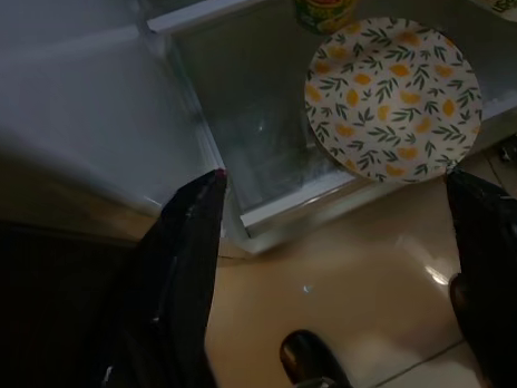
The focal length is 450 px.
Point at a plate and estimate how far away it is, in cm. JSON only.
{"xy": [393, 99], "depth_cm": 33.4}
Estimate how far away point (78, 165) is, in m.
0.099
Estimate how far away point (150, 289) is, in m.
0.069
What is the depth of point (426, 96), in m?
0.338
